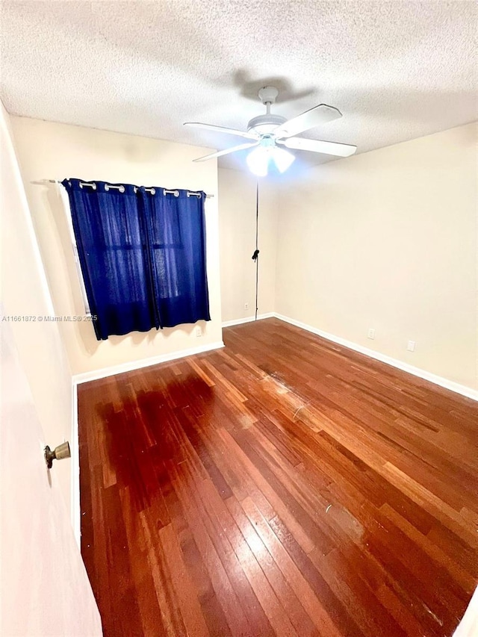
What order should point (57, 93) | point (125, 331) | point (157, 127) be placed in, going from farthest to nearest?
point (125, 331)
point (157, 127)
point (57, 93)

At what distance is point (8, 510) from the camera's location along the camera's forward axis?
44 centimetres

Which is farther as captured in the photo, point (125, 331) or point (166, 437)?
point (125, 331)

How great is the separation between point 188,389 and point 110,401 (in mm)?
713

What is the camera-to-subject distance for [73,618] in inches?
26.7

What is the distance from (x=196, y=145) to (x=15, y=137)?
5.04 feet

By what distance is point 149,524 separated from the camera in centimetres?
140

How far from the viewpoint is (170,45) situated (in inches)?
50.9

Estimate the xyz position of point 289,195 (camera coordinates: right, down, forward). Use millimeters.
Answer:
(778, -1901, 4027)

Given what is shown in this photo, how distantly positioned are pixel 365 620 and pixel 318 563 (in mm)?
236

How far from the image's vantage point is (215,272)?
3.21 meters

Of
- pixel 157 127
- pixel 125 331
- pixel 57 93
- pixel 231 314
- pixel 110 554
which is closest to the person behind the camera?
pixel 110 554

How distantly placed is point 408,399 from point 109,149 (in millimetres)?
3580

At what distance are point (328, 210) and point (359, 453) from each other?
9.55 ft

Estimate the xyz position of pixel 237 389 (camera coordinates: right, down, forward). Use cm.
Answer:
(-2, 70, 259)

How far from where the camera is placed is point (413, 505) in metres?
1.50

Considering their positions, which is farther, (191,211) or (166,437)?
(191,211)

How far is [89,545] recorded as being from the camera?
1.31 metres

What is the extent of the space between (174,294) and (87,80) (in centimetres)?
181

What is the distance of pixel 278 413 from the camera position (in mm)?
2250

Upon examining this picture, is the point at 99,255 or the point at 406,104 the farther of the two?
the point at 99,255

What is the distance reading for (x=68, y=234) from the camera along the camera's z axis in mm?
2350

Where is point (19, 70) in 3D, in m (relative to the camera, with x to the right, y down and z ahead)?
(-1.23, -1.39, 1.46)
